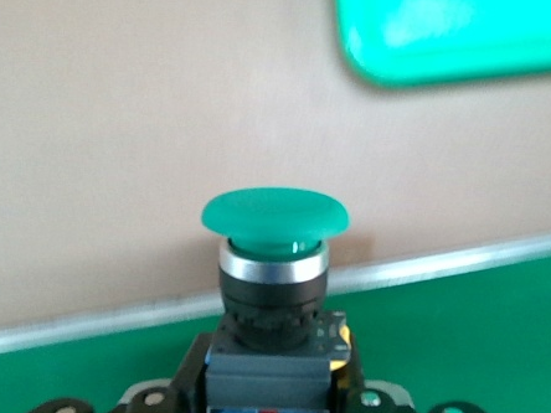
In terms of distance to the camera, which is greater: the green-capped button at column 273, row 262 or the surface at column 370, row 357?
the surface at column 370, row 357

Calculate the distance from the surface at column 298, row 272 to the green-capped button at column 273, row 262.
about 0.3 in

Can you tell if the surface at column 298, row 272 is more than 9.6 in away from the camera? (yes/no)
no

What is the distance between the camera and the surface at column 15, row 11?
about 11.0 in

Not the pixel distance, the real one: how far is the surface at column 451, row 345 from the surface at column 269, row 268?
about 4.9 in

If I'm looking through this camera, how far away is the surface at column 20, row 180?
about 11.3 in

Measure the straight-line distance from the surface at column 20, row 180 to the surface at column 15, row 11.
about 3.8 in

